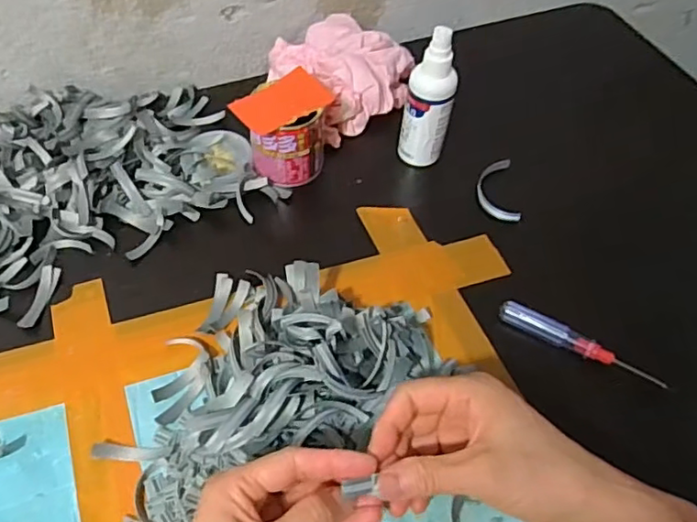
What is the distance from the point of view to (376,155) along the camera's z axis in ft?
1.948

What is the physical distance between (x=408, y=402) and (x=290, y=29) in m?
0.426

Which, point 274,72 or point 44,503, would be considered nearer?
point 44,503

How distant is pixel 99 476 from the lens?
1.234ft

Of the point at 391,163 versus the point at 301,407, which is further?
the point at 391,163

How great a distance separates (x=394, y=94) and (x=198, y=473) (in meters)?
0.387

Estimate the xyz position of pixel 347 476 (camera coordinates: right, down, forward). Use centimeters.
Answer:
(-0.1, 11.9, 33.0)

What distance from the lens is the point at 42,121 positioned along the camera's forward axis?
513mm

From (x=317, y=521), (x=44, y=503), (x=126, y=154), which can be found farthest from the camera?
(x=126, y=154)

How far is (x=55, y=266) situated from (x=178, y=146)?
154mm

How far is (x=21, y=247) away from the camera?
0.474 meters

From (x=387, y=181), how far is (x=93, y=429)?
35.4cm

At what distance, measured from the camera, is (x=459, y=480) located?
325 millimetres

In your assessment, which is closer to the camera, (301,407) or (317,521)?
(317,521)

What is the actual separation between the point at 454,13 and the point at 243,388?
49.8 cm

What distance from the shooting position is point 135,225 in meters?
0.497

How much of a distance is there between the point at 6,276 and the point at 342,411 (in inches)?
11.56

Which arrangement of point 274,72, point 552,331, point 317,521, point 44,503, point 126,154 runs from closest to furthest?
point 317,521
point 44,503
point 552,331
point 126,154
point 274,72

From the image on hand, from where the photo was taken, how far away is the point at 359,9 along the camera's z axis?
2.058ft

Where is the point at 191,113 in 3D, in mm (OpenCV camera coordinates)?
(-158, -149, 588)

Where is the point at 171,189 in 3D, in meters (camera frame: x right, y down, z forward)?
(-0.156, -0.063, 0.511)

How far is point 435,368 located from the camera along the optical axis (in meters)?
0.431

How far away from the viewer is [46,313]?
1.465 ft
